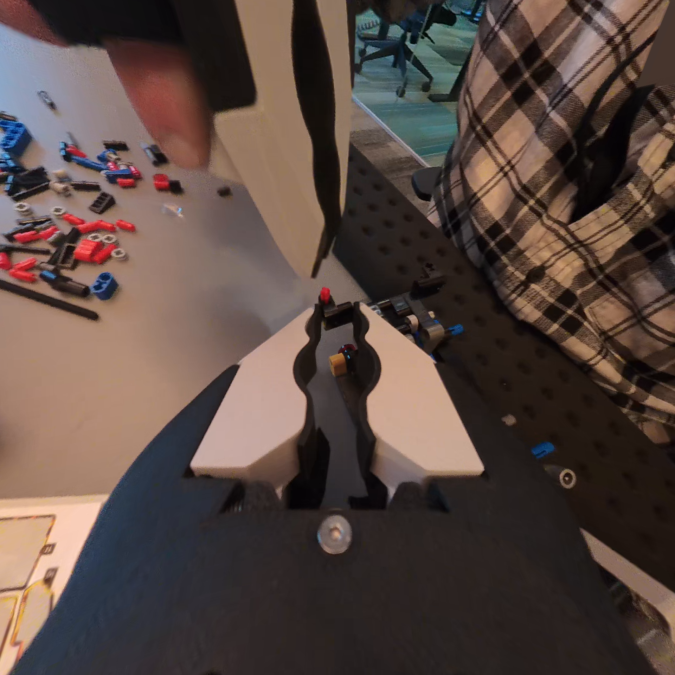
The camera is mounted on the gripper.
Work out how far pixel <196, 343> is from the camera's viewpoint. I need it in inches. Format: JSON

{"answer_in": 6.7}

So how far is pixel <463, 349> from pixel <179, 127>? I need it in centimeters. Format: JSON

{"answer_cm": 18.7}

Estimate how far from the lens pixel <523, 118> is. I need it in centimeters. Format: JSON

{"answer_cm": 18.5}

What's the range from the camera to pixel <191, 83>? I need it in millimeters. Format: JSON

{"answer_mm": 77}

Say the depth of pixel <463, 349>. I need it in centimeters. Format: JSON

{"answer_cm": 19.4}

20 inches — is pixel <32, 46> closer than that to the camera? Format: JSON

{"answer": true}

